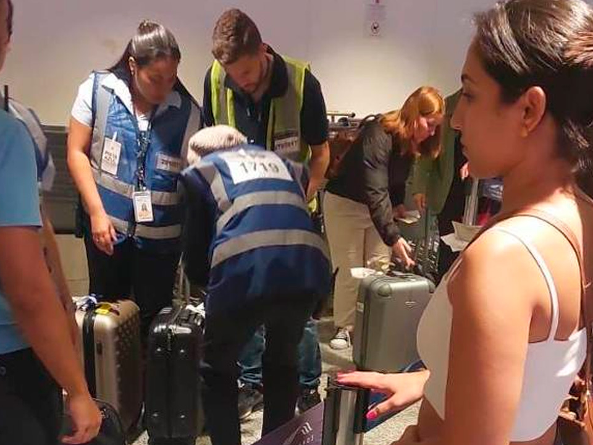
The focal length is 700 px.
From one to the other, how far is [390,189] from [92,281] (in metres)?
1.47

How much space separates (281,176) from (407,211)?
2.09 metres

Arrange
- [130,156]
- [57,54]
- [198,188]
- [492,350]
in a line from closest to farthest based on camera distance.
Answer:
[492,350] < [198,188] < [130,156] < [57,54]

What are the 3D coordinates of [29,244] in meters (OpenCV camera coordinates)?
(-0.39, 0.03, 1.04)

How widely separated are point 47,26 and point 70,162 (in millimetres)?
1819

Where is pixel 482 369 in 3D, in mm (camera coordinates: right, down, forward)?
(193, 153, 725)

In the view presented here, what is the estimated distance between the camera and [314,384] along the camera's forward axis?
2646 millimetres

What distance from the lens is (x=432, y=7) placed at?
462 cm

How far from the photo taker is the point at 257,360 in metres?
2.74

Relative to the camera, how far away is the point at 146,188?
7.80 feet

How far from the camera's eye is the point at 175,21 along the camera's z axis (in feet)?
13.4

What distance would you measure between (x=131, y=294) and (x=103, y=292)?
11 centimetres

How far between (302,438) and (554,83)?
116 cm

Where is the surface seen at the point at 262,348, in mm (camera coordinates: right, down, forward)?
(-133, 490, 2736)

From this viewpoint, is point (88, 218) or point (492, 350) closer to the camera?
point (492, 350)

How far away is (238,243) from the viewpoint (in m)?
1.90

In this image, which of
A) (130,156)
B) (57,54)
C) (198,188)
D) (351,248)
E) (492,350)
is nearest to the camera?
(492,350)

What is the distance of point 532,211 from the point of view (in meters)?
0.78

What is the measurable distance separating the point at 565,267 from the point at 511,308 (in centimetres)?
10

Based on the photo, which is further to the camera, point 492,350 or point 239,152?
point 239,152

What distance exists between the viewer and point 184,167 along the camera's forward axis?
7.80ft

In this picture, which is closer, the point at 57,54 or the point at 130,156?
the point at 130,156

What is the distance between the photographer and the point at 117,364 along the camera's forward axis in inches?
88.0
